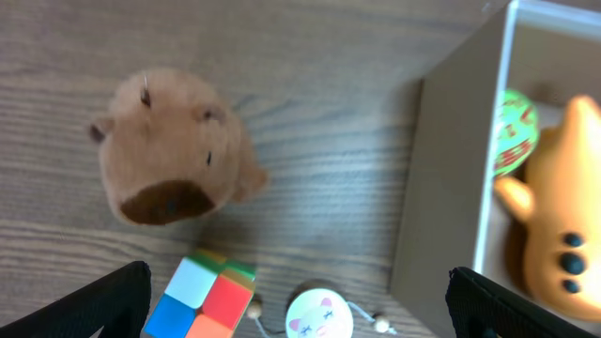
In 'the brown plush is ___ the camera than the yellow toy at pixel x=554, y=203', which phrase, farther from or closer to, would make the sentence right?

closer to

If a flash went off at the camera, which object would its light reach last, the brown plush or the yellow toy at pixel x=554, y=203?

the yellow toy

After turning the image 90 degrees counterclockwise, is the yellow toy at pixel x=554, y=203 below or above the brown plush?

above

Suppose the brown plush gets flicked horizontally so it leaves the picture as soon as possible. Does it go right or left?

left

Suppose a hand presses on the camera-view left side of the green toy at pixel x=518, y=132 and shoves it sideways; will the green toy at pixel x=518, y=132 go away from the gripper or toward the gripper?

away from the gripper

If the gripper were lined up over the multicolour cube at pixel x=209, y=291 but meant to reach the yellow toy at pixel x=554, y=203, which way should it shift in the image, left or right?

right

